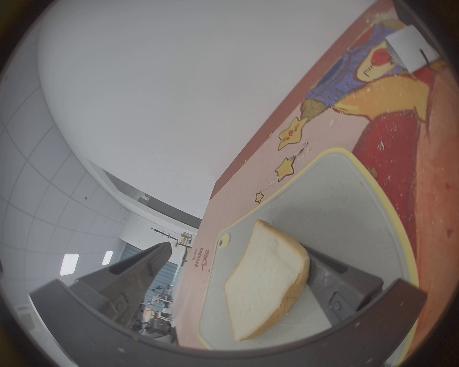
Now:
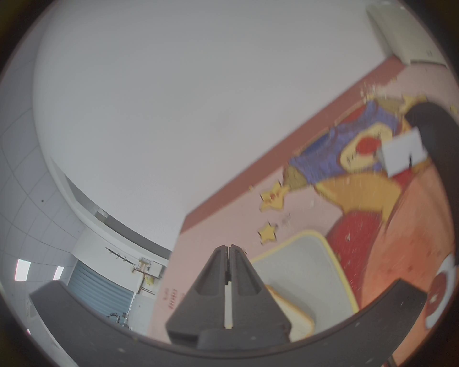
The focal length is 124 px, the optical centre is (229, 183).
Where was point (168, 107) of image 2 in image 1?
[178, 75]
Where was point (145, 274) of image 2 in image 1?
[187, 247]
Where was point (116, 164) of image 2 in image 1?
[145, 144]
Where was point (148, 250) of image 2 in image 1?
[189, 225]
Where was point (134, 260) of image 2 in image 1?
[177, 236]
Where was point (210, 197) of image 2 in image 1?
[236, 159]
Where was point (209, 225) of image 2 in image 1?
[233, 182]
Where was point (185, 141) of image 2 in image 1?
[201, 104]
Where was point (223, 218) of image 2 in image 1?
[245, 171]
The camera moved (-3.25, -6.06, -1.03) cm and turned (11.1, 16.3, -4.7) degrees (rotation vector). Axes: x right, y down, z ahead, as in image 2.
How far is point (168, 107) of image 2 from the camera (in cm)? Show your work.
Same point in image 1: (178, 75)
Lens distortion: too large to triangulate
Depth: about 28.5 cm
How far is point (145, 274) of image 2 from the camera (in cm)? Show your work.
Same point in image 1: (187, 247)
Lens distortion: too large to triangulate
Depth: about 214.5 cm
